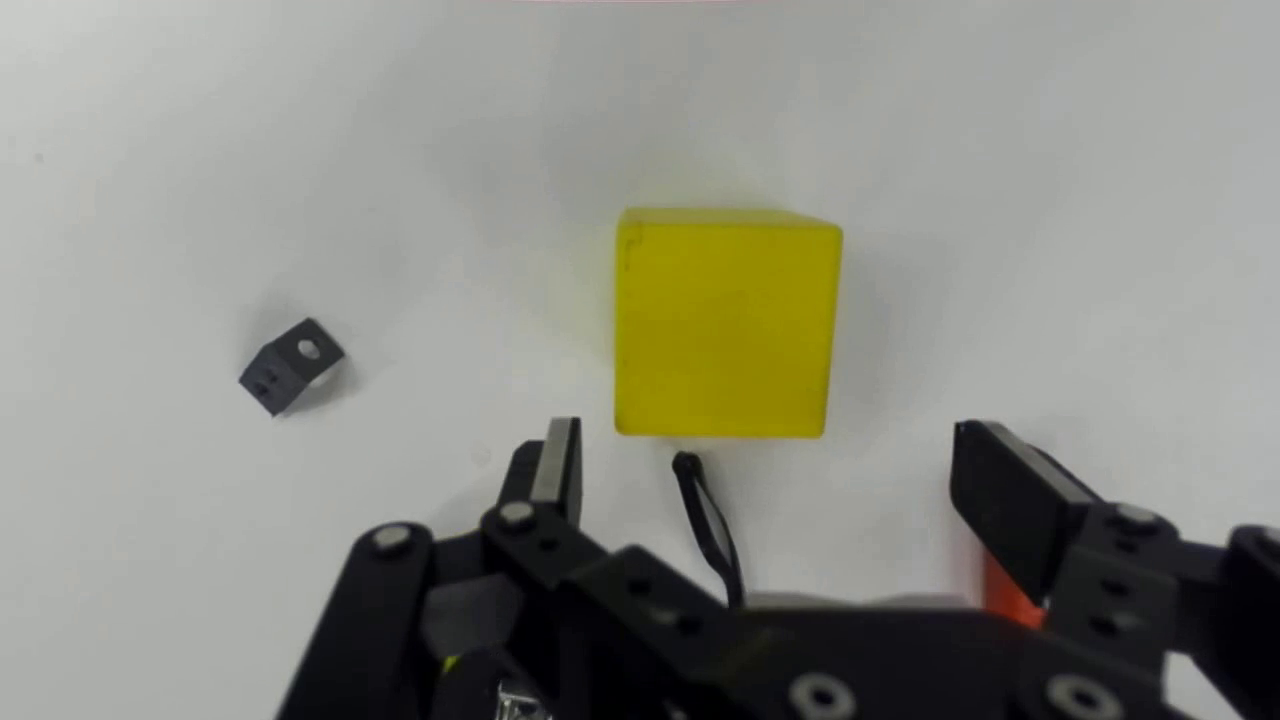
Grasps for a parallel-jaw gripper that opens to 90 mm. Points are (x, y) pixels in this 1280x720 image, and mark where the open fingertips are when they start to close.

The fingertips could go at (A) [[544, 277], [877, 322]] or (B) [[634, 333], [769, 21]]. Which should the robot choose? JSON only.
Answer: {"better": "A", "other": "finger_hits_object"}

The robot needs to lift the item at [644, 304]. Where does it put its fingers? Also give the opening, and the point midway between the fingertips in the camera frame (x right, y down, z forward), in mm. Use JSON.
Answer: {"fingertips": [[576, 303], [846, 315]], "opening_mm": 72, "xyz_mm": [22, -13, 183]}

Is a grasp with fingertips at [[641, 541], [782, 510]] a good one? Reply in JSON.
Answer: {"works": true}

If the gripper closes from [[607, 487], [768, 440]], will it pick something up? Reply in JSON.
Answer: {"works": false, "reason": "blocked"}

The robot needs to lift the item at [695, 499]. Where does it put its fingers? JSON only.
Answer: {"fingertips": [[661, 538], [755, 503]]}

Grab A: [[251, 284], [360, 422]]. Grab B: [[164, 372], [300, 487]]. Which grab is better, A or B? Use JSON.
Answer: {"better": "A", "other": "misses"}

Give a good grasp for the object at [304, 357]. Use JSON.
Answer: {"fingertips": [[241, 319], [335, 416]]}

